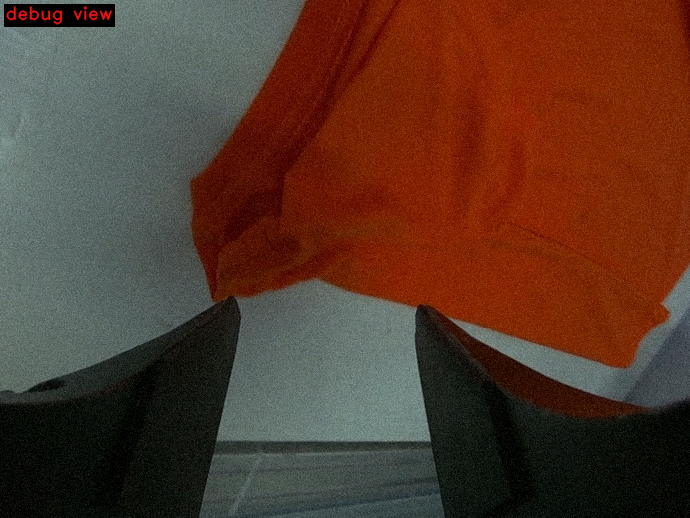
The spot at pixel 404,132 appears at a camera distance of 25.3 centimetres.
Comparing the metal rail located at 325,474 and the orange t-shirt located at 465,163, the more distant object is the metal rail.
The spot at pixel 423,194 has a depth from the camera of 28.0 centimetres.
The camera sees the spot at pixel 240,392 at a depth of 28.4 centimetres.
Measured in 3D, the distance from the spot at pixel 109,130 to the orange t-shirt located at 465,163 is 21.0 centimetres.
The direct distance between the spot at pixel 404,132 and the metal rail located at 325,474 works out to 29.1 centimetres.
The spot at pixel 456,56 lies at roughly 24.6 centimetres from the camera.
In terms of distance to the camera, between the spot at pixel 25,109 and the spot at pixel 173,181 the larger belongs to the spot at pixel 173,181.
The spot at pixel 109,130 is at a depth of 18.5 centimetres.
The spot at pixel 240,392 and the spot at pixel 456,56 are 25.1 centimetres apart.
